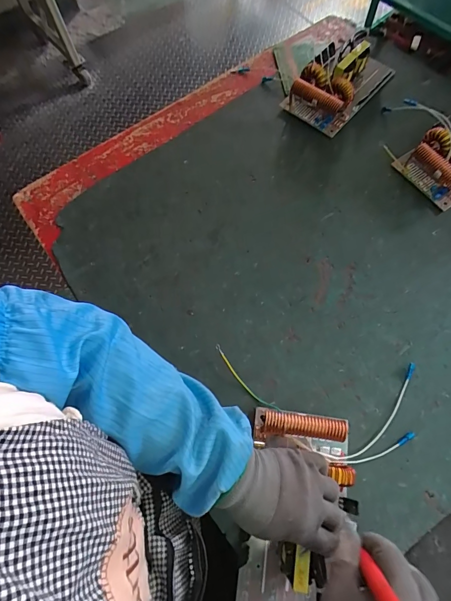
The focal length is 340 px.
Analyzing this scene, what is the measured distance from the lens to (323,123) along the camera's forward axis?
0.632 metres

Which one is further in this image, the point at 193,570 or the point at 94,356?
the point at 193,570

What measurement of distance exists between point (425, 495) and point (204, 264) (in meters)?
0.434

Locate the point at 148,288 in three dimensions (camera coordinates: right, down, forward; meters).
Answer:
(-0.120, -0.019, 0.530)

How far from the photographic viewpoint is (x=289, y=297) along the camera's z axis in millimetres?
523

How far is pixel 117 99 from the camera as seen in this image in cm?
140.5

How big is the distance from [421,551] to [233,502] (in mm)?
270

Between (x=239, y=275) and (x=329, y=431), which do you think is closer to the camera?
(x=329, y=431)

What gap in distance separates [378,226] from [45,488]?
565 millimetres

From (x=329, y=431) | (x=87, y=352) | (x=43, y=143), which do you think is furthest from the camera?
(x=43, y=143)

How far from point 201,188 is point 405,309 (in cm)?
38.1

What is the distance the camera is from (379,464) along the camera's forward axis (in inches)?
17.63

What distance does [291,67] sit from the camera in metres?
0.720

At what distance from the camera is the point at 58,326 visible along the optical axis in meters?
0.266

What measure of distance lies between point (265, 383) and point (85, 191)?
0.433m

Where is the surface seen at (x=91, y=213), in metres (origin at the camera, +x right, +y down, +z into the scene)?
(-0.229, -0.148, 0.583)

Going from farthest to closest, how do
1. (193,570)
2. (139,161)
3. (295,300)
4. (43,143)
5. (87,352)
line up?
(43,143)
(139,161)
(295,300)
(193,570)
(87,352)

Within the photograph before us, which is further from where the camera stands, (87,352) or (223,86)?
(223,86)

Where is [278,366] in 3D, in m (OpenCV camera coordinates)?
(0.076, 0.095, 0.492)

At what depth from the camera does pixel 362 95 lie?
0.661 meters

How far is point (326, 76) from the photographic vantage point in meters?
0.645

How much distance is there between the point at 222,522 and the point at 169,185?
505 mm

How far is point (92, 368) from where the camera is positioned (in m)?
0.278
